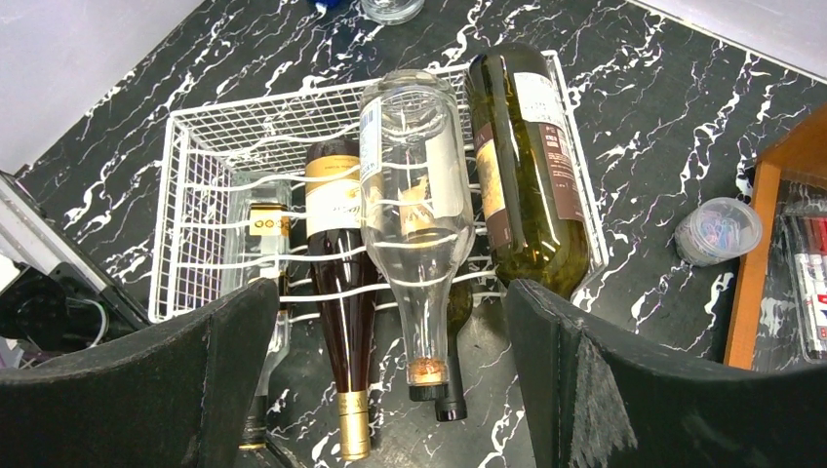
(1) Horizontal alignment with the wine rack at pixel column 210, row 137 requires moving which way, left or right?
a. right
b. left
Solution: b. left
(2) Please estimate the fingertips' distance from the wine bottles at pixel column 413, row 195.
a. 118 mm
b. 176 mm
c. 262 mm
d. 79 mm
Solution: b. 176 mm
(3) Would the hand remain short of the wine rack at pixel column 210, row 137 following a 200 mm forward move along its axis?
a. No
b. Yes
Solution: b. Yes
